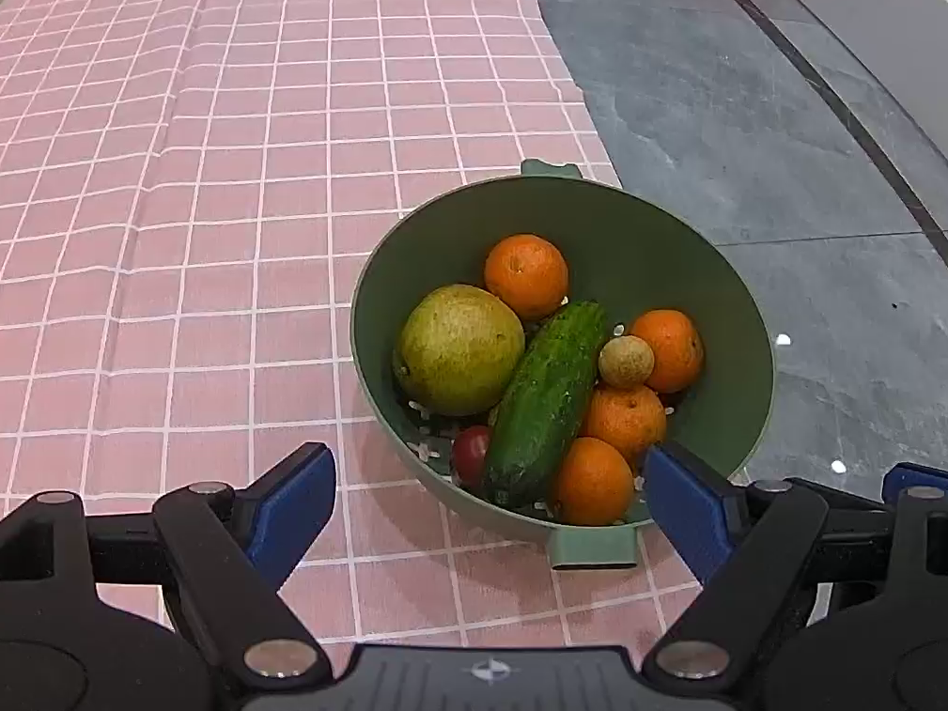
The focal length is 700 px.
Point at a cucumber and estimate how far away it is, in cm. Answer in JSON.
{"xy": [545, 404], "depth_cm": 30.0}
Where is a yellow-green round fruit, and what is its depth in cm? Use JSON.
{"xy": [460, 349], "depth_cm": 32.4}
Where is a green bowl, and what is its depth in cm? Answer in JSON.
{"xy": [712, 272], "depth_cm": 35.6}
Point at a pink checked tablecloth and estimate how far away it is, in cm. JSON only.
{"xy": [186, 150], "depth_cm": 48.1}
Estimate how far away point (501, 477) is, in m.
0.275
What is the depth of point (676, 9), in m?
1.611
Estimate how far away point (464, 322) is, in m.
0.329
